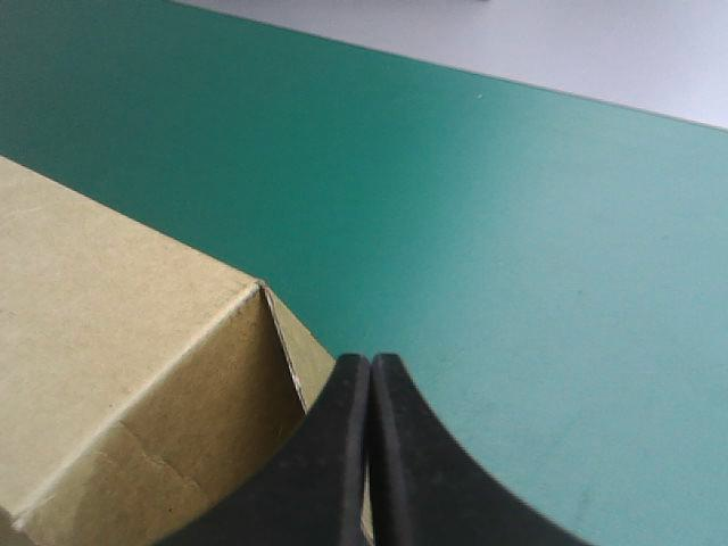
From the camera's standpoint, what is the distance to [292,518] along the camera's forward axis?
0.209 ft

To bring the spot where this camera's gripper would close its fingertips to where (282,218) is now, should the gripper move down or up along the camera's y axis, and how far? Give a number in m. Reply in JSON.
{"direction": "up", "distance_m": 0.057}

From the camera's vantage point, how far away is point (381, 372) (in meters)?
0.11

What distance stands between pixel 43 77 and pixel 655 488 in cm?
73.1

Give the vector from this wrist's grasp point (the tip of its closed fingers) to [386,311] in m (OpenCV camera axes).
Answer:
(0.017, 0.019, 0.318)

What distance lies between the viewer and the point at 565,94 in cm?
56.4

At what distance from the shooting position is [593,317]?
1.376ft

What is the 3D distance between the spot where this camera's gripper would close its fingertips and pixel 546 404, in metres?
0.30

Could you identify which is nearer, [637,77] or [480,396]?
[480,396]

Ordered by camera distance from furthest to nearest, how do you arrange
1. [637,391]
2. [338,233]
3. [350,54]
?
[350,54] → [338,233] → [637,391]

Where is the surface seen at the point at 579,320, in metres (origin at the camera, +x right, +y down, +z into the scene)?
(0.161, 0.055, 0.420)

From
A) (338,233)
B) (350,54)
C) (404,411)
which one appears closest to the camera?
(404,411)

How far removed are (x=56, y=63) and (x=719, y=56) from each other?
0.74 metres

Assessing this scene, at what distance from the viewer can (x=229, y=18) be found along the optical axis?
27.67 inches

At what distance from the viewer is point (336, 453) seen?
8.0 centimetres

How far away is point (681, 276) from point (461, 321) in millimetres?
171

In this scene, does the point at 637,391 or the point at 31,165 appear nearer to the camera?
the point at 637,391

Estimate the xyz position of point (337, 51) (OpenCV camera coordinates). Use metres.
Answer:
(-0.029, -0.222, 0.644)

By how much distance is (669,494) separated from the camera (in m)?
0.34

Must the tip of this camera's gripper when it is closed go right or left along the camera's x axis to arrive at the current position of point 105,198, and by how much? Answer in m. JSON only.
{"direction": "left", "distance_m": 0.249}

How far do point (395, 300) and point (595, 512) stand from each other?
194mm

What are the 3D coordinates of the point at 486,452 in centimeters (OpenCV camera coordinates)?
(8.1, 13.5, 37.1)

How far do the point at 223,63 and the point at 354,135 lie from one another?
0.20m

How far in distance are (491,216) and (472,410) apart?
0.17 m

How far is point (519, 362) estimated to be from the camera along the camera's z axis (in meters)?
0.41

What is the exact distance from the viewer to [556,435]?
14.65 inches

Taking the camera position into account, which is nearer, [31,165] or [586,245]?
[586,245]
